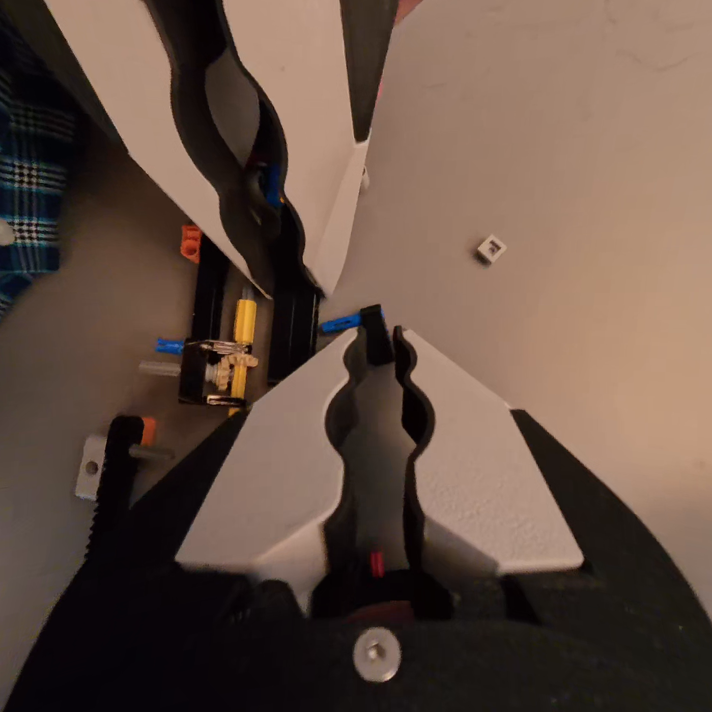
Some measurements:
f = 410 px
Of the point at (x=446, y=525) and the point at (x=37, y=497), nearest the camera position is the point at (x=446, y=525).
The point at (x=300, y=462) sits eight centimetres from the camera.
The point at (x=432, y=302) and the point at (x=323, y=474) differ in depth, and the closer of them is the point at (x=323, y=474).
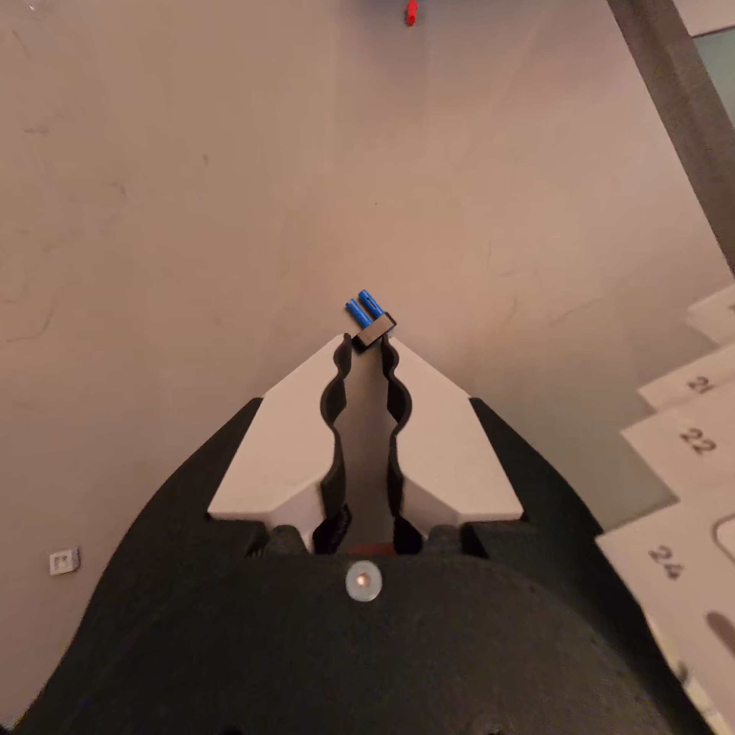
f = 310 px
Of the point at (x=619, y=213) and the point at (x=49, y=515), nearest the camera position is the point at (x=49, y=515).
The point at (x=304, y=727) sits four centimetres from the camera.
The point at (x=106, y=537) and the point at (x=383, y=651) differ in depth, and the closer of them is the point at (x=383, y=651).
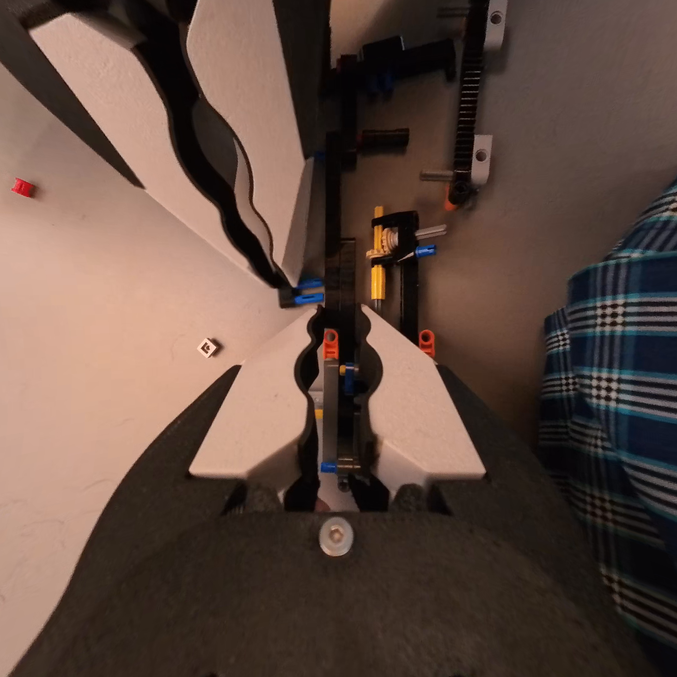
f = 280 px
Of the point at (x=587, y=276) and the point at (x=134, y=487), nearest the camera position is the point at (x=134, y=487).
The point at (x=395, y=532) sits five centimetres from the camera.
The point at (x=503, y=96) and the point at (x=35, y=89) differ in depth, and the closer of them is the point at (x=35, y=89).
